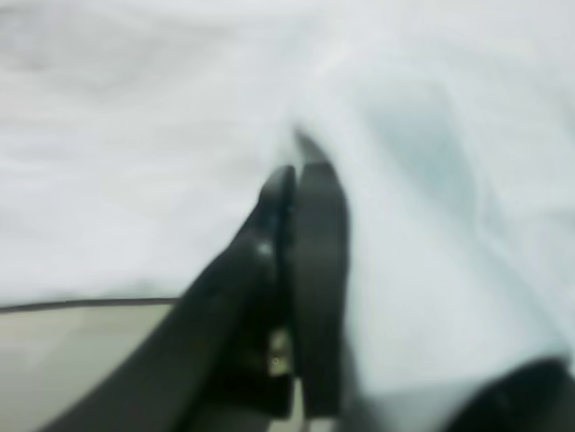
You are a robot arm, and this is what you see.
- the surface at (515, 213) depth estimate (centimetres): 17
- the surface at (89, 372) depth estimate (centimetres): 23
- the surface at (544, 241) depth estimate (centimetres): 17
